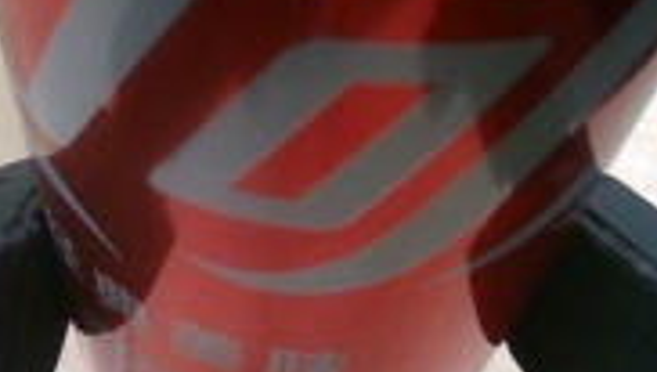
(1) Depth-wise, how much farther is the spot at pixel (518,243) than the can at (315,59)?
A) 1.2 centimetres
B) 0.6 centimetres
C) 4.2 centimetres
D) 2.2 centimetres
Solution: D
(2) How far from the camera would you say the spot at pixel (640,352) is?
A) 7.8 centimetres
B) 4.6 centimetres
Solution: A
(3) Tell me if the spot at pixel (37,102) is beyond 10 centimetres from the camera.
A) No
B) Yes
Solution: A
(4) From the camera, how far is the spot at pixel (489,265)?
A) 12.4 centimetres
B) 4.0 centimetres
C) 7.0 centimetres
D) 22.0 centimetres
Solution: C
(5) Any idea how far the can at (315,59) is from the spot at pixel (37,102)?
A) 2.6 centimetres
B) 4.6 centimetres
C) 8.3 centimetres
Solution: A
